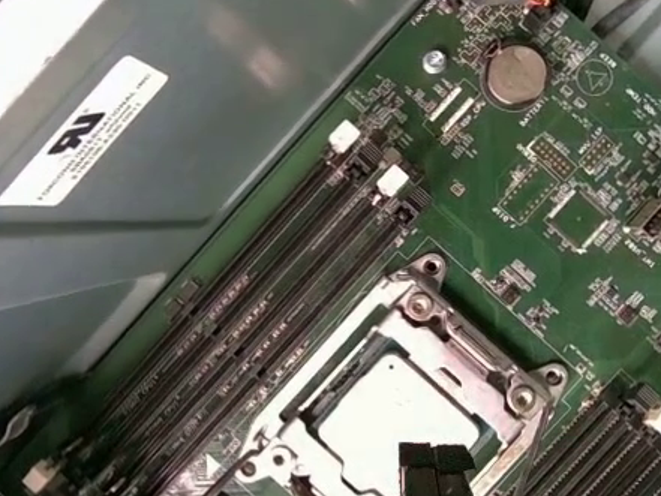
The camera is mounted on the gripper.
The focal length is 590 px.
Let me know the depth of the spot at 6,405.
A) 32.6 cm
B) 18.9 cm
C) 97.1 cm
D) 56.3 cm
B) 18.9 cm

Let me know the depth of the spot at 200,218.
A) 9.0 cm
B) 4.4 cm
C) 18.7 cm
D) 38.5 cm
C) 18.7 cm

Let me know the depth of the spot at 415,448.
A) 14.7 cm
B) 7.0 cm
A) 14.7 cm

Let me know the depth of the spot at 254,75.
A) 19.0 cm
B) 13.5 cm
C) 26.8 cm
B) 13.5 cm

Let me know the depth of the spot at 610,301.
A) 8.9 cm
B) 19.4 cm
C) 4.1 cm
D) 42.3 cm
B) 19.4 cm

